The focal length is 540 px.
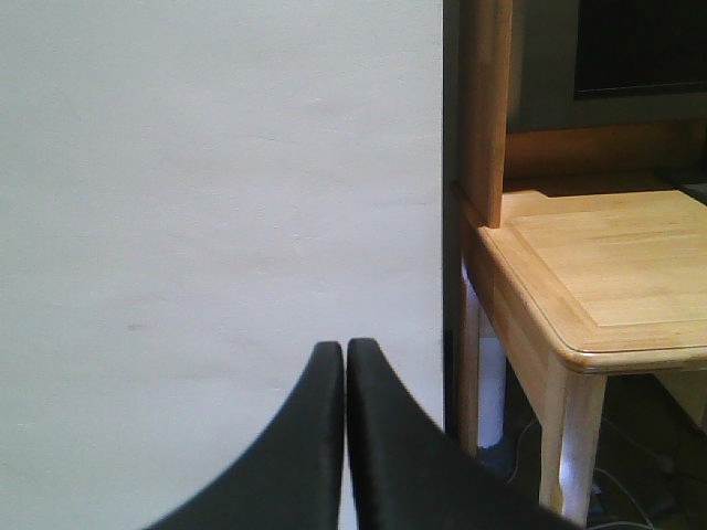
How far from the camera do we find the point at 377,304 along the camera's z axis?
814 millimetres

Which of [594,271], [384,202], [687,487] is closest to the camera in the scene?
[594,271]

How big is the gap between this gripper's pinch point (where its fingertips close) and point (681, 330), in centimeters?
50.1

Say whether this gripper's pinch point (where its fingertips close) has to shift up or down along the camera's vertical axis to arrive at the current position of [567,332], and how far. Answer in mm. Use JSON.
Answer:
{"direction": "down", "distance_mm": 56}

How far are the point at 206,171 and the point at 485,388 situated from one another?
71.0cm

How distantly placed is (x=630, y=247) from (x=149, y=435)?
30.14 inches

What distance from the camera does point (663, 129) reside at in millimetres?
940

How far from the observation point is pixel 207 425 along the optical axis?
0.895 meters

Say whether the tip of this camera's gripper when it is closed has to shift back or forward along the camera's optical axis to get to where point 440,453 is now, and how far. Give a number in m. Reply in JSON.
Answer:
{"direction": "back", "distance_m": 0.045}

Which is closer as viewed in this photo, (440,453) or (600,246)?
(440,453)

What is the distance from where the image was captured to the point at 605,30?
79.0 cm

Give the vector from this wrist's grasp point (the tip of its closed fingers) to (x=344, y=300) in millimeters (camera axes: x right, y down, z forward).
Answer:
(2, 58, 691)

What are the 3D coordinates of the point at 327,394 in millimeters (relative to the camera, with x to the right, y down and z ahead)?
(-2, 26, 93)

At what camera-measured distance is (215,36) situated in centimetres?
67.0

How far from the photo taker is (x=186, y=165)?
73.0 centimetres

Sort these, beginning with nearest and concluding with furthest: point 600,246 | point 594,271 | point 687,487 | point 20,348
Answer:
point 594,271, point 600,246, point 20,348, point 687,487

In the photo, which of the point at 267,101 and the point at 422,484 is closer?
the point at 422,484

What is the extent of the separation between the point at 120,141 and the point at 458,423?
31.03 inches

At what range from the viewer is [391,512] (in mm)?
61

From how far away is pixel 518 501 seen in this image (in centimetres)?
6.3

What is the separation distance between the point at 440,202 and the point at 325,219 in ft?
0.522

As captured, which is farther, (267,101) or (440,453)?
(267,101)

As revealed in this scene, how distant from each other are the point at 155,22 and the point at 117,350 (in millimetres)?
478

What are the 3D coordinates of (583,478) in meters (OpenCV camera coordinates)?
(0.244, 0.241, 0.562)

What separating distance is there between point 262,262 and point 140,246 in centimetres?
17.1

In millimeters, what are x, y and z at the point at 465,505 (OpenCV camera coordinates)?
(14, 30, 62)

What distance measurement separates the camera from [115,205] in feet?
2.461
